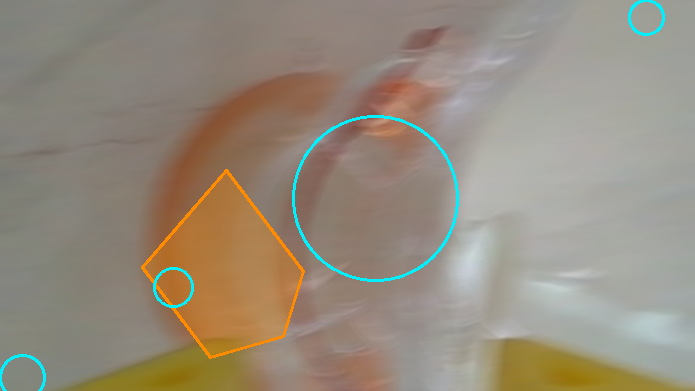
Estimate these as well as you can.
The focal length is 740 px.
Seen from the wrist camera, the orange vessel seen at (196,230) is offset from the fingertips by 5.3 centimetres left.
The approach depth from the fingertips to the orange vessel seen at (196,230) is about 12.2 centimetres.
